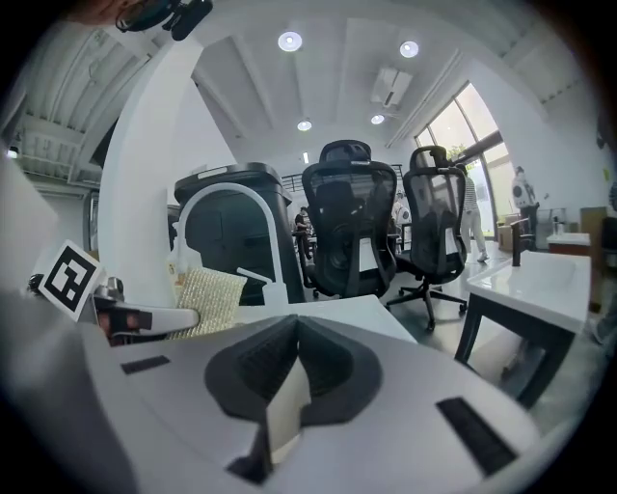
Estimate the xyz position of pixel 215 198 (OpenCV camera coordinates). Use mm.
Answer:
(-369, -202, 548)

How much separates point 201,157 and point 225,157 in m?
0.706

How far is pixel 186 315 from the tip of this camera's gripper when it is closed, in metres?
0.150

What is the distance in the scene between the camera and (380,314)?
0.301m

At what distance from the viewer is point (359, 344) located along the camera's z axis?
0.063 metres

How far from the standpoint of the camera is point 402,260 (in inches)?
34.65

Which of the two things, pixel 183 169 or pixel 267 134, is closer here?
pixel 183 169

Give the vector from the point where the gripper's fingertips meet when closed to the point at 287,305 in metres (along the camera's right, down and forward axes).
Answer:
(-0.028, 0.086, 0.220)

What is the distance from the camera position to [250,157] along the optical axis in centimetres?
481.2

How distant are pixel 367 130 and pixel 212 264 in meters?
6.367

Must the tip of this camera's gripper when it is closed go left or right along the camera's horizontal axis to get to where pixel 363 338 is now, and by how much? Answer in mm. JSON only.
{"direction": "right", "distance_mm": 40}

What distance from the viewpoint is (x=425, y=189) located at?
68.8cm

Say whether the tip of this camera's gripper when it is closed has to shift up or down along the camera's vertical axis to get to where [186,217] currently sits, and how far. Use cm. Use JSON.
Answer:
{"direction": "up", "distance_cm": 11.2}

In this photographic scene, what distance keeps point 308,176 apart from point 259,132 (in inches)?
214.65

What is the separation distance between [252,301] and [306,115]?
5807 mm

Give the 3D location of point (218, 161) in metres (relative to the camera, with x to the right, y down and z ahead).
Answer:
(-1.416, -1.418, 2.050)

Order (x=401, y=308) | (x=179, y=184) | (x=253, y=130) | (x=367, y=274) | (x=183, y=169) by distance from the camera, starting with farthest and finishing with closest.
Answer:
(x=253, y=130) → (x=183, y=169) → (x=401, y=308) → (x=367, y=274) → (x=179, y=184)

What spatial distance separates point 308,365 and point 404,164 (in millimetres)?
6579

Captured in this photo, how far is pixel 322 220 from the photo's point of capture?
2.247 feet

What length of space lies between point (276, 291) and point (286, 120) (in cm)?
582.4

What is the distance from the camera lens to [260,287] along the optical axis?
0.569 meters

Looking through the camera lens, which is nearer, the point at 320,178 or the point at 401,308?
the point at 320,178

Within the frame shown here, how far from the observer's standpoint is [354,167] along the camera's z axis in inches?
23.63

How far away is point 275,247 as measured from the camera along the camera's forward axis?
319mm

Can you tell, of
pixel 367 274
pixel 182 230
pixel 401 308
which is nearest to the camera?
pixel 182 230

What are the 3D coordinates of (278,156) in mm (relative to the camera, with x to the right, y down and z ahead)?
(-925, -3353, 4944)

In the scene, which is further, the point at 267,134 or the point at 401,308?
the point at 267,134
